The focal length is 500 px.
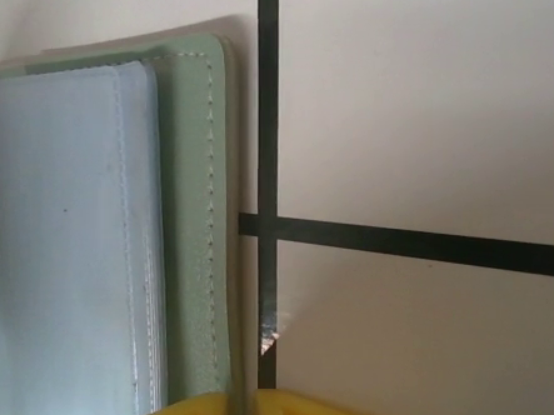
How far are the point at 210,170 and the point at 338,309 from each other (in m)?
0.032

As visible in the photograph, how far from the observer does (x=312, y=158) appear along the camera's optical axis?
7.9cm

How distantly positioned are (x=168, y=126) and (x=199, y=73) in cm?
1.1

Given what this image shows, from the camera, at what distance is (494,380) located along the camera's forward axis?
69 mm

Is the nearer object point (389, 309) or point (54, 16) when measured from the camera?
point (389, 309)

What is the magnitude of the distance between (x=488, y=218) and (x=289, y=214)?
0.098ft

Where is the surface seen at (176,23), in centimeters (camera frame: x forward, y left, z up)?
(9.0, 1.8, 3.4)

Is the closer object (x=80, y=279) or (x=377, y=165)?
(x=377, y=165)

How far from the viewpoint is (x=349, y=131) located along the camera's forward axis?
0.076 meters

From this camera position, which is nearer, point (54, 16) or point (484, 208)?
point (484, 208)

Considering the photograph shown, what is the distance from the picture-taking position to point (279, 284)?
0.085 meters

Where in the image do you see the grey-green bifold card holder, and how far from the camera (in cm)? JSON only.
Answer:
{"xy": [195, 216], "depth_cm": 8.8}

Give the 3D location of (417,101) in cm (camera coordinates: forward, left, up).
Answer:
(7.0, -1.9, 1.4)

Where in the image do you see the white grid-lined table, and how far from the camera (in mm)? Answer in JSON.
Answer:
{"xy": [433, 91], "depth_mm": 69}

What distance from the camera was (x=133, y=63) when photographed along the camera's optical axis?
0.283 feet

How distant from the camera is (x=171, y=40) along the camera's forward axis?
0.089 meters

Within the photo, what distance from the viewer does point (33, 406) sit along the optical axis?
0.373 ft

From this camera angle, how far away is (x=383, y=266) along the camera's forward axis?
7.6 cm

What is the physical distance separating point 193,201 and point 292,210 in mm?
18
